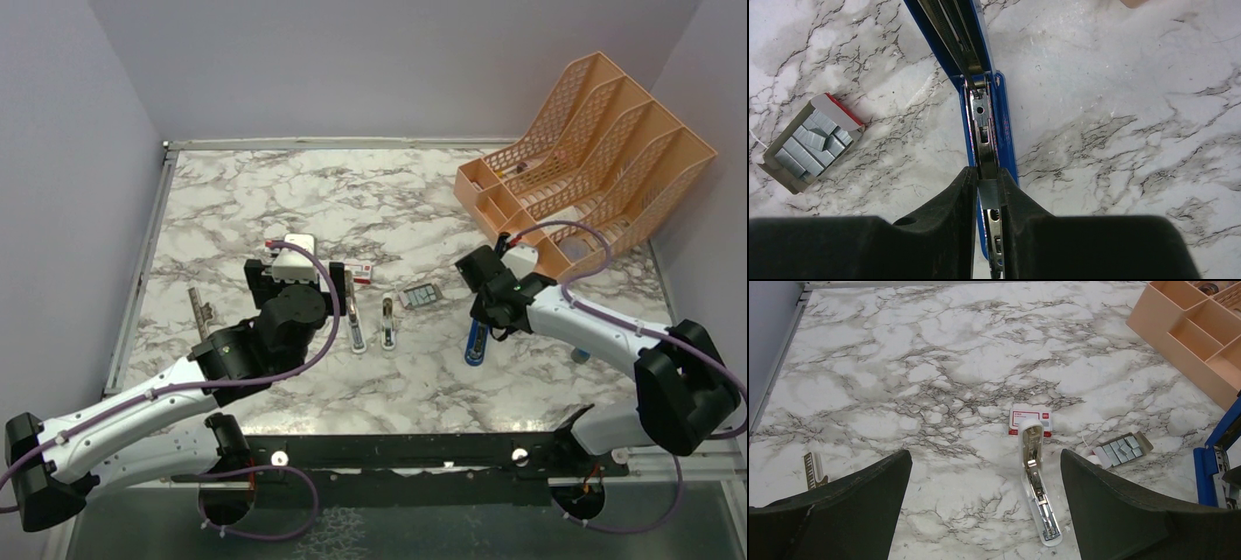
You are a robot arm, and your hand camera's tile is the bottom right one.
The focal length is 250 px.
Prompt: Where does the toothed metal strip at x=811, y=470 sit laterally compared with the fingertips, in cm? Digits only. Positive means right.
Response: -27.1

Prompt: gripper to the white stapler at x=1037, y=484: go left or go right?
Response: right

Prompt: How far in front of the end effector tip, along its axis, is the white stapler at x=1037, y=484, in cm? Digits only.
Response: 7.1

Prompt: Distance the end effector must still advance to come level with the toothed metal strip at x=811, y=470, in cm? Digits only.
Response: 10.7

